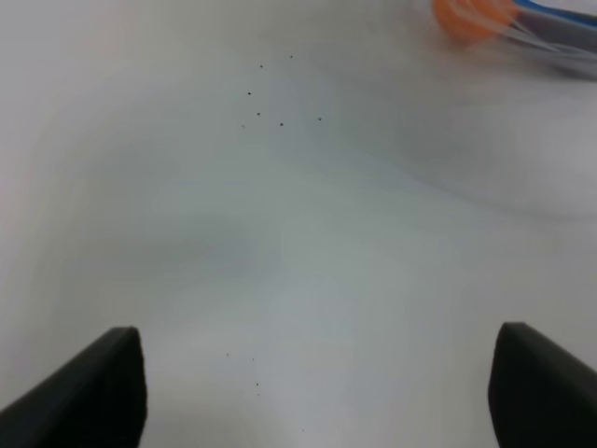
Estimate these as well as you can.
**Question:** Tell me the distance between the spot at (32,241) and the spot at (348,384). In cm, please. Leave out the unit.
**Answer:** 26.2

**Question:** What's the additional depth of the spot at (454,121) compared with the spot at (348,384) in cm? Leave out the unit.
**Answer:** 10.6

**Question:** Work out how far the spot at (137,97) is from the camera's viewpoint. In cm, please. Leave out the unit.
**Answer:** 50.9

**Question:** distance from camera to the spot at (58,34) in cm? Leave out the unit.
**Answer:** 54.9

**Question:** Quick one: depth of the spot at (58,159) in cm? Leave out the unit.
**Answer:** 47.7

